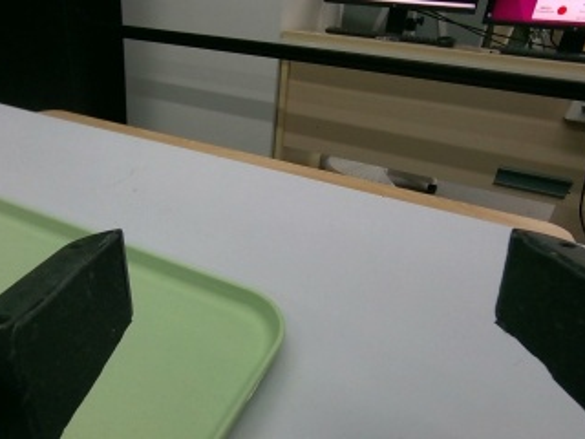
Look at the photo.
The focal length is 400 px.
camera-to-surface at <205, 209> distance: 34.5 cm
distance from the surface at <474, 401> to the surface at <304, 368>: 8.2 cm
true distance the surface at <264, 300> to the surface at <329, 61>: 94.9 cm
nearer the camera, the surface at <264, 300> or the surface at <329, 61>: the surface at <264, 300>
measured depth of the surface at <304, 368>: 19.8 cm
depth at the surface at <366, 136>: 137.9 cm
the surface at <52, 235> depth estimate: 27.5 cm
the surface at <474, 401> z distance from camera: 19.1 cm
